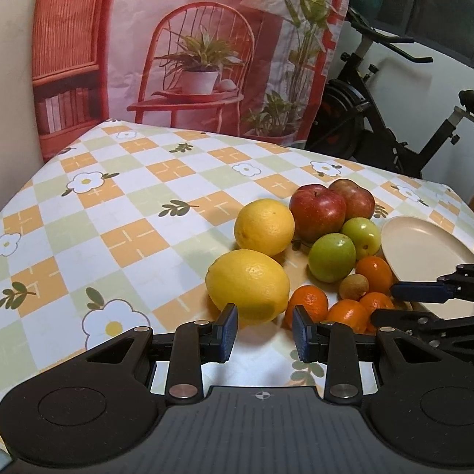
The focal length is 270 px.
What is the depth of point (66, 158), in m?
0.345
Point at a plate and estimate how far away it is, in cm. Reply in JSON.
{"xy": [419, 251], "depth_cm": 33.7}
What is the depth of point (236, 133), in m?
1.047
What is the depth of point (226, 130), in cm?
100.0
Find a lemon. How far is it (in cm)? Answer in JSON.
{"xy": [247, 279], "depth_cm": 19.0}
